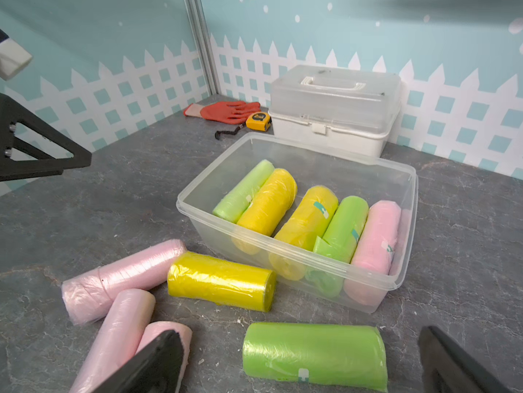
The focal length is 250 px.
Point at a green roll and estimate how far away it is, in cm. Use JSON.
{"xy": [314, 353], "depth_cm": 24.4}
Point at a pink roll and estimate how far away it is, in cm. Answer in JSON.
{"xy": [90, 291], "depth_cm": 29.5}
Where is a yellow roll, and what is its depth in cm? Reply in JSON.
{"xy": [202, 277], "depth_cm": 30.2}
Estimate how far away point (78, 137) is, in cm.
61.6
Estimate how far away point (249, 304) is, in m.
0.292
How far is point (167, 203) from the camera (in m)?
0.467
